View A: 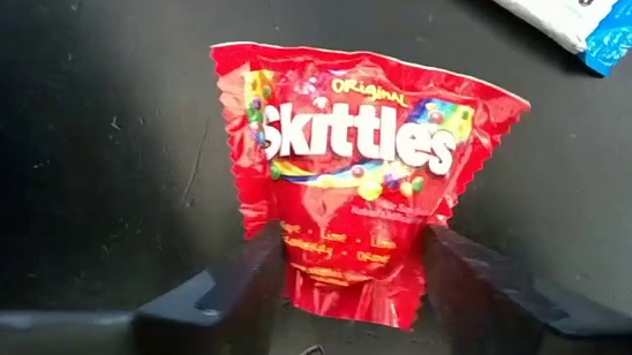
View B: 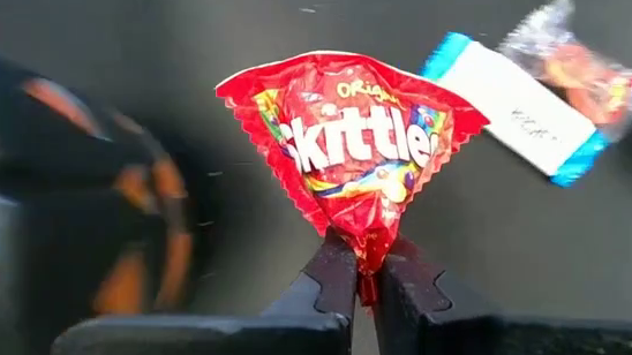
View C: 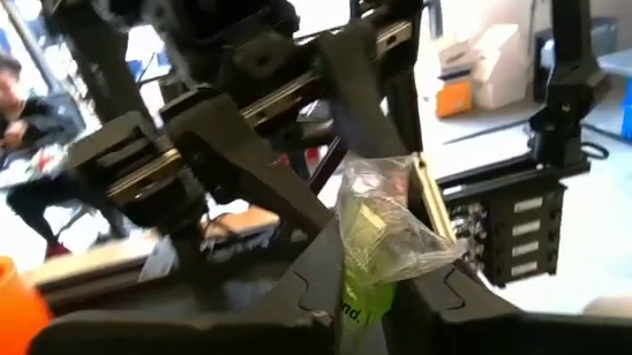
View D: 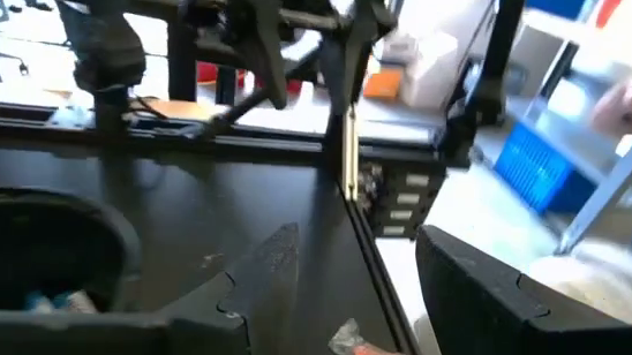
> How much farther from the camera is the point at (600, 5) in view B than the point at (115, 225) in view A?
75 mm
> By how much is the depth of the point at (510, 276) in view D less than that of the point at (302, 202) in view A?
24 mm
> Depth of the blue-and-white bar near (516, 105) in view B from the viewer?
roughly 184 mm
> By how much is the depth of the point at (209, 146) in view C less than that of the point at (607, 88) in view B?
33 mm
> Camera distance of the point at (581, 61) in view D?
roughly 2675 mm
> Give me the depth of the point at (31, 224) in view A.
roughly 110 mm
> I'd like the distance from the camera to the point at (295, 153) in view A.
roughly 95 mm
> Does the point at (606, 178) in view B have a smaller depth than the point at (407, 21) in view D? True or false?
true
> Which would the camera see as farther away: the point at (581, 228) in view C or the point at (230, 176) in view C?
the point at (581, 228) in view C
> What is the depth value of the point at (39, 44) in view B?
roughly 210 mm
